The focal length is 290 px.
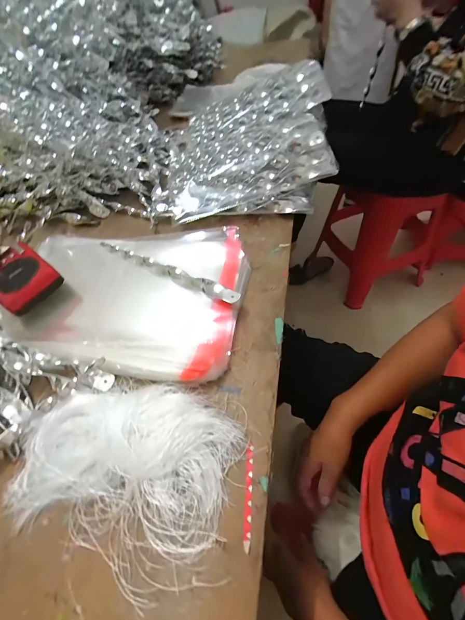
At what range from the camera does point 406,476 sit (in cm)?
31.1

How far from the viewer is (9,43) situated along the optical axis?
0.592 meters

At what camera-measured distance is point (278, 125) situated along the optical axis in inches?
22.31

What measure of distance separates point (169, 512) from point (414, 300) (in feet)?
5.126

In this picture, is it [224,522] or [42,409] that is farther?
[42,409]

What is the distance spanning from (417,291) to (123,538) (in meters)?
1.590

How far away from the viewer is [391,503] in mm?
305

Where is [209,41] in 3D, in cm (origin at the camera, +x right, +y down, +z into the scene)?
(-8.4, -100.4, 109.4)

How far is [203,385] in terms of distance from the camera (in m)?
0.369

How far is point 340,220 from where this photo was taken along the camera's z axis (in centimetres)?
140.7

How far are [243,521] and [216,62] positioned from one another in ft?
4.818

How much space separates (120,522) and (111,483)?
0.038 metres

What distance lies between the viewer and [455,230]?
4.113 ft

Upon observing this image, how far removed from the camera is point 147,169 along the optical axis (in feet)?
2.100

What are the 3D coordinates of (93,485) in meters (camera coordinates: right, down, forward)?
(-0.150, 0.189, 0.315)

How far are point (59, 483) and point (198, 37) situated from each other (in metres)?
1.353

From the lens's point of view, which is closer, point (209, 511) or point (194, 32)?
point (209, 511)

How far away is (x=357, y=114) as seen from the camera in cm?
86.5

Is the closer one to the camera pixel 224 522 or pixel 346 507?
pixel 224 522

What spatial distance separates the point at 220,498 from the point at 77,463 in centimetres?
16.5

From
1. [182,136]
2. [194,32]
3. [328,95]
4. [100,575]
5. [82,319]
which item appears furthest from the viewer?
[194,32]

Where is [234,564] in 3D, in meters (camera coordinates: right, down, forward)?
(0.002, 0.234, 0.270)

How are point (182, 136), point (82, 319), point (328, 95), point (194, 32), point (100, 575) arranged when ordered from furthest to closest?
point (194, 32), point (182, 136), point (328, 95), point (82, 319), point (100, 575)
